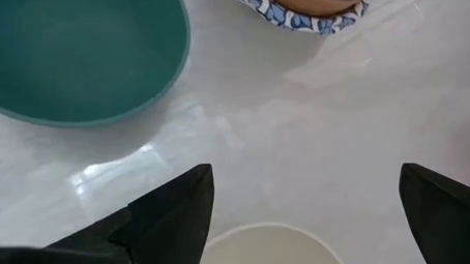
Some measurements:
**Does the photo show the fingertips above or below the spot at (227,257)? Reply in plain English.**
In the photo, the fingertips are above the spot at (227,257).

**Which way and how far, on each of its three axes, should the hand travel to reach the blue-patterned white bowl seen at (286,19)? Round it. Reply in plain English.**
To get to the blue-patterned white bowl seen at (286,19): 0 centimeters to the left, 4 centimeters up and 25 centimeters forward.

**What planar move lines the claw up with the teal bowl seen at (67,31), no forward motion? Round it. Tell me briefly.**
I'd say 19 centimeters to the left and 3 centimeters up.

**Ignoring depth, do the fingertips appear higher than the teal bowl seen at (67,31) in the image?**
No.

